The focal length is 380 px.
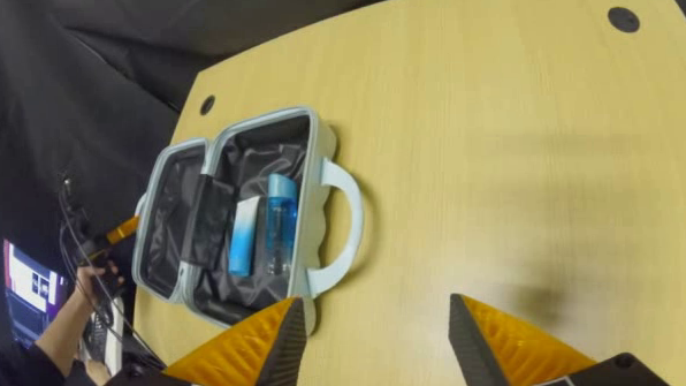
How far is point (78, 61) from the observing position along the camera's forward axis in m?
0.604

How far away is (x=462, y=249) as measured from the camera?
38.7 cm

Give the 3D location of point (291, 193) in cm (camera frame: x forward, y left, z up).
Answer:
(48.8, 6.6, 0.1)

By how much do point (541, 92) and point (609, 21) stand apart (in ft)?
0.571

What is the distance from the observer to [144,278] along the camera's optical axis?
0.604 meters

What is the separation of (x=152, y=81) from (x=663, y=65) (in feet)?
3.024

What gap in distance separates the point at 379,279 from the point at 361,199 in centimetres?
11.4

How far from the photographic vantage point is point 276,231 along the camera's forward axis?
0.475 metres

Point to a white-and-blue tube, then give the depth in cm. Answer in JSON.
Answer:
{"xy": [243, 235], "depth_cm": 49.5}

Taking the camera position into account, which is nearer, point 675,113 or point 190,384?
point 190,384

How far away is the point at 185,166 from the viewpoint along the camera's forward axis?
66.2cm

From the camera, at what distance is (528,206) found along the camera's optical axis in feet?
1.192

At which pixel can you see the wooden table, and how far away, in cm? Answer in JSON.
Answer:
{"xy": [532, 135], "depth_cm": 38.4}

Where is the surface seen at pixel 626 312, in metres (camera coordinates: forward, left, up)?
(0.275, -0.274, -0.137)

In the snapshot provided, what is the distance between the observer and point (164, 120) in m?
0.834

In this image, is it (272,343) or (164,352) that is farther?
(164,352)

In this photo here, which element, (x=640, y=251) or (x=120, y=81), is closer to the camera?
(x=640, y=251)

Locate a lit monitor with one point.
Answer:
(31, 285)

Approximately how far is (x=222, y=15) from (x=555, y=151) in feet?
2.152

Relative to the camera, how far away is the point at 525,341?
0.337ft
